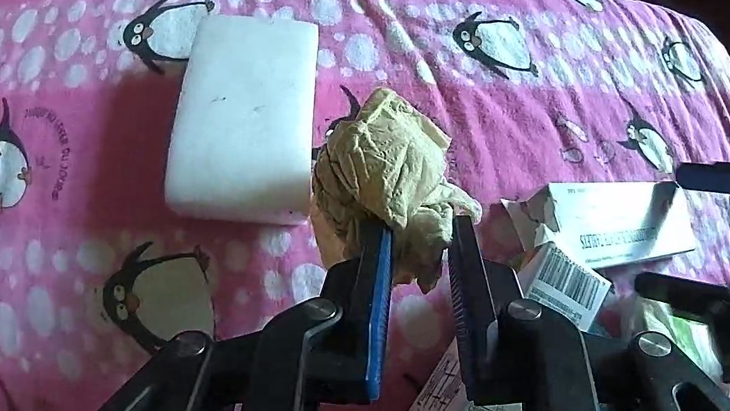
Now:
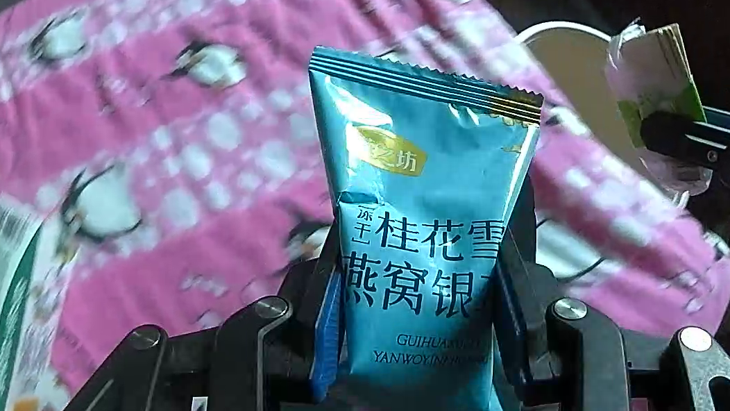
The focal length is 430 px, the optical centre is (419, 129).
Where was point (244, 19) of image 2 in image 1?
[666, 112]
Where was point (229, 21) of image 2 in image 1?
[656, 109]
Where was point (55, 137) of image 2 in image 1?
[516, 167]
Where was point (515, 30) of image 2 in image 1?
hidden
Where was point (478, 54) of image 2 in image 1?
out of view
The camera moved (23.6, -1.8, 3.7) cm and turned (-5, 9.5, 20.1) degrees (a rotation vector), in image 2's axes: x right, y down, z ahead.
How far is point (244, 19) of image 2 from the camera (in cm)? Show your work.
In image 1: (666, 112)
Lens distortion: too large to triangulate
Depth by eye: about 26.8 cm
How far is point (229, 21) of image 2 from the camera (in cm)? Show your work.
In image 1: (656, 109)
Lens distortion: too large to triangulate
Depth by eye: about 26.4 cm
